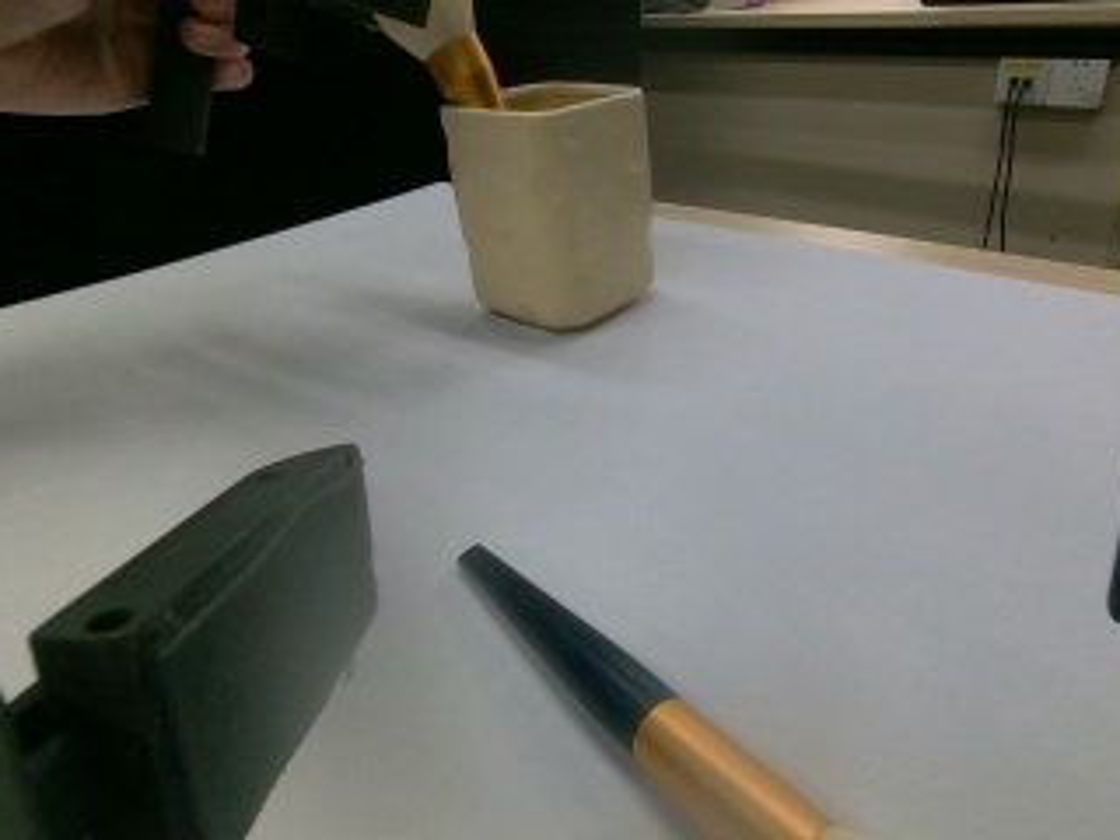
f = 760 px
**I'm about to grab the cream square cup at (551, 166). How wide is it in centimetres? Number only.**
9.6

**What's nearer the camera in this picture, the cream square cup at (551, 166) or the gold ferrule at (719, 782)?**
gold ferrule

